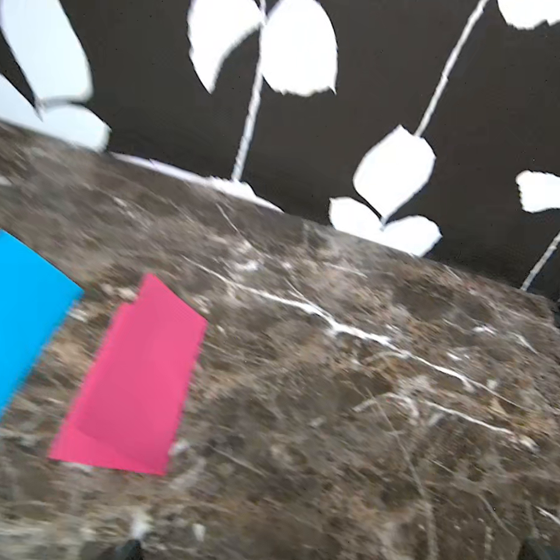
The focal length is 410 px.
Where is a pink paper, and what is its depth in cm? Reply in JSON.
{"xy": [129, 445], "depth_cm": 24.1}
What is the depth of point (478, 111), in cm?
40.5
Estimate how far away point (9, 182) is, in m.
0.347
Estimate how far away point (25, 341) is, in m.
0.260
